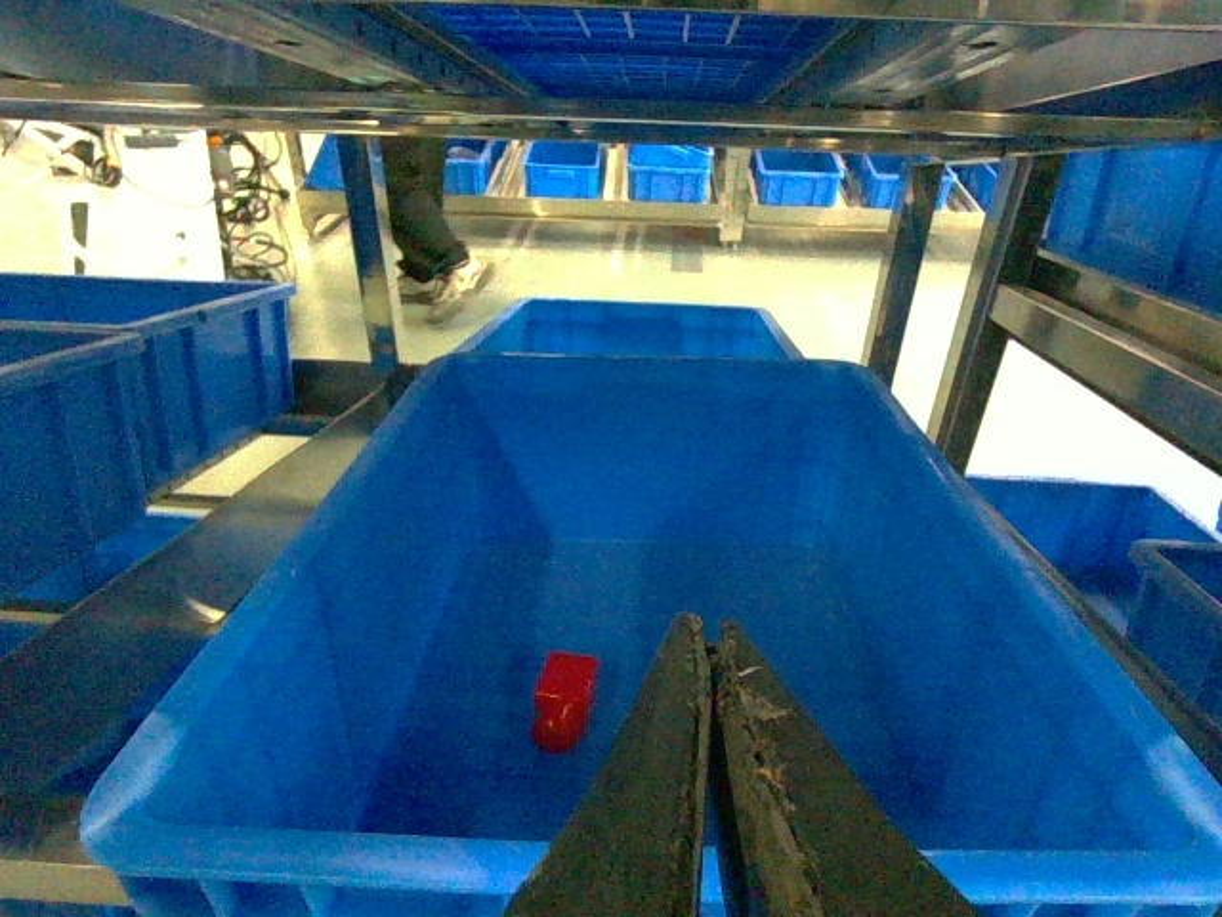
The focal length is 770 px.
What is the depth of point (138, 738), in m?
0.232
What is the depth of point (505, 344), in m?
0.850
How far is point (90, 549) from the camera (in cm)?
65.9
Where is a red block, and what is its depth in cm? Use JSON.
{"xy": [566, 702], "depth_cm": 42.6}
